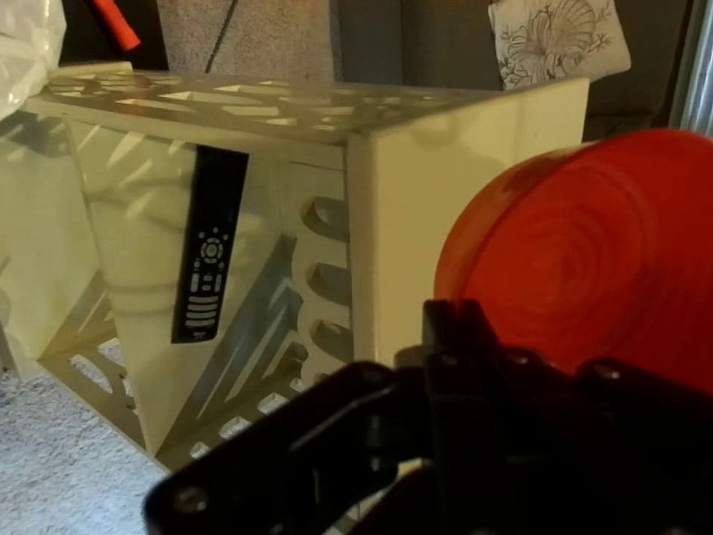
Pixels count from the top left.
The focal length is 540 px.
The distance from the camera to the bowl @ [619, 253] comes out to 210 mm.
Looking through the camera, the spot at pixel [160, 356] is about 573 mm away.
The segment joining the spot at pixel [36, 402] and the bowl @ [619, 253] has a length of 1468 mm.
